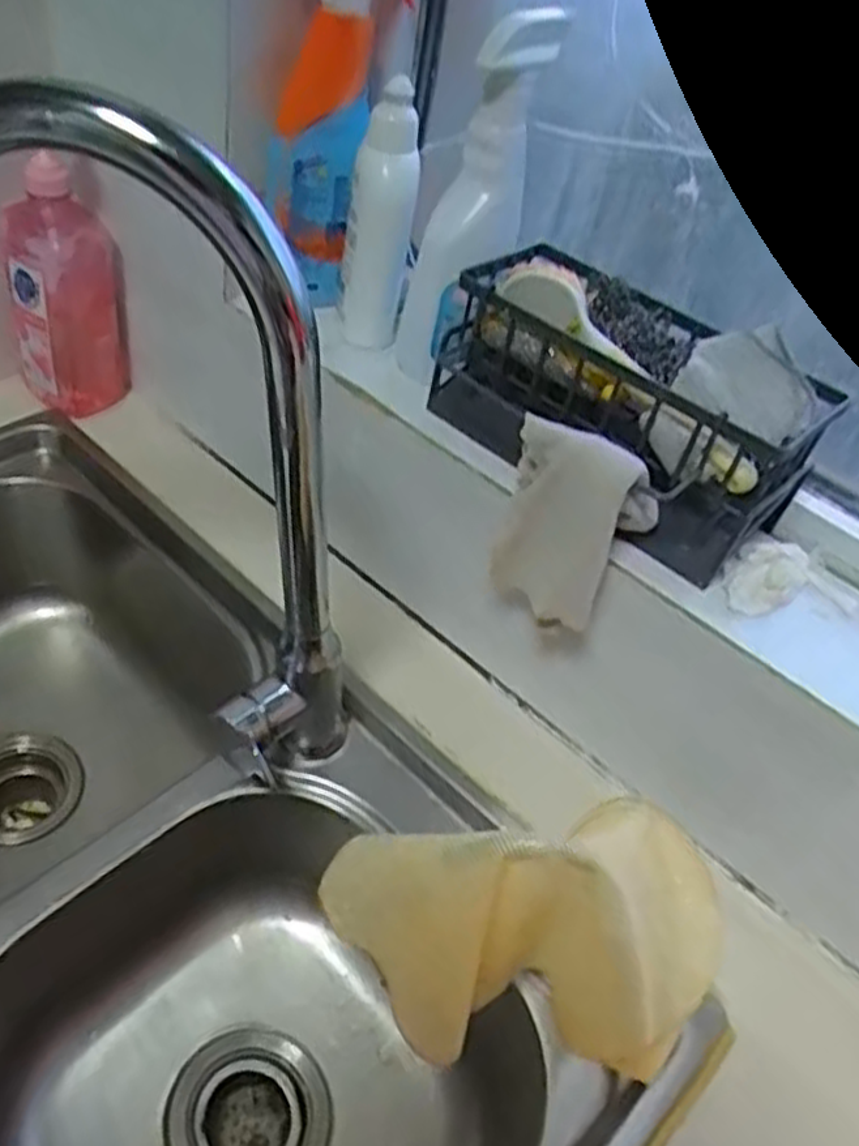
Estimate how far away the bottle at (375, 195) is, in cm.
66.2
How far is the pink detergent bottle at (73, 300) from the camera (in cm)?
82.4
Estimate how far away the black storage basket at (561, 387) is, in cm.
58.1
